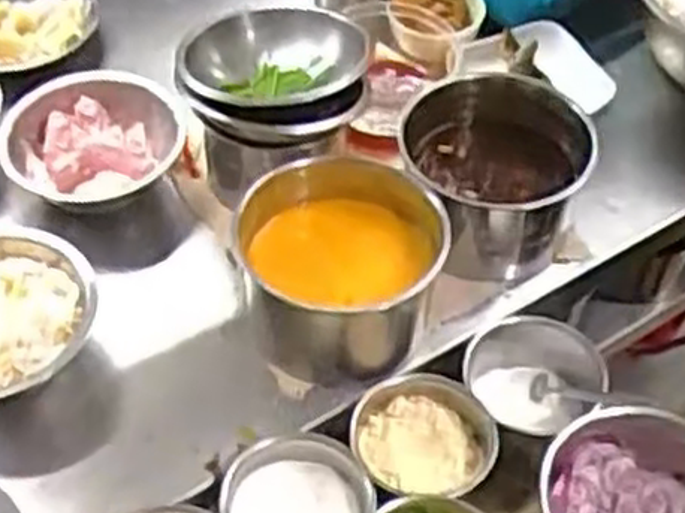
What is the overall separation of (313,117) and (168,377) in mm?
249

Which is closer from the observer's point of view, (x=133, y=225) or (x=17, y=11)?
(x=133, y=225)

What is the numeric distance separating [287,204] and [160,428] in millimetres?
207

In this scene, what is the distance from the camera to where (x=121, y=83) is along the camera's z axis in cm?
103.1

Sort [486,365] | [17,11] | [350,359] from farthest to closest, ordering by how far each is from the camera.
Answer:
[17,11], [486,365], [350,359]

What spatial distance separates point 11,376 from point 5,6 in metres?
0.467

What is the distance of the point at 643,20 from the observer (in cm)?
112.6

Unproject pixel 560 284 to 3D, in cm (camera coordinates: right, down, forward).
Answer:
(19.6, 2.6, 96.9)

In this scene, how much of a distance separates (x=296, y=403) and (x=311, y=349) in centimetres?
6.2

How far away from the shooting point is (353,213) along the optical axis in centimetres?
92.9

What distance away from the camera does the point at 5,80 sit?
1.048 m

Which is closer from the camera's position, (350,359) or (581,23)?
(350,359)

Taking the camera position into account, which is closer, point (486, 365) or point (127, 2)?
point (486, 365)

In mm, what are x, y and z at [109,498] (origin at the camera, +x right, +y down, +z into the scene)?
(-176, 183, 812)

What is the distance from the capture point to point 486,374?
965 millimetres

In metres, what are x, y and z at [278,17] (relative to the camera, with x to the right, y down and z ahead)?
(-0.060, -0.225, 1.013)

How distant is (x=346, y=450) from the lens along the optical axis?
0.851 meters

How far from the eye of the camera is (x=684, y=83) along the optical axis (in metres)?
1.107

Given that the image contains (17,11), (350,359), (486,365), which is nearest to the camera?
(350,359)

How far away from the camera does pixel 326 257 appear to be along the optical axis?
939 millimetres

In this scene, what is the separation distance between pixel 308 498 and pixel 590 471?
225 mm

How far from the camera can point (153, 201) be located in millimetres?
981

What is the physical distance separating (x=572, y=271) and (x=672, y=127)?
0.240 metres
